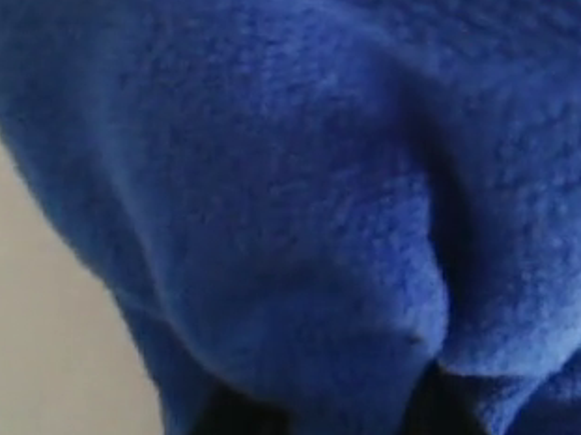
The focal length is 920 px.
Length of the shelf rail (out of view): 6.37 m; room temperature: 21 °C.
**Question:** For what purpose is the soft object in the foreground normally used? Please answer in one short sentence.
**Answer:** An item of this kind, which resembles a towel or cleaning cloth, is normally used for drying or wiping.

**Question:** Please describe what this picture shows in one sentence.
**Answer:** The picture shows a close-up of a folded, textured blue cloth in front of a plain, pale beige or off-white surface.

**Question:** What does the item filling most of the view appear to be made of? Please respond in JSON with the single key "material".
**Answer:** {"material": "fabric"}

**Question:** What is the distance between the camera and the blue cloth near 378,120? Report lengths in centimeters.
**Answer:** 9.6 cm from the camera.

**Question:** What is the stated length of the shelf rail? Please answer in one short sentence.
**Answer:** The stated length of the shelf rail is 6.37 m.

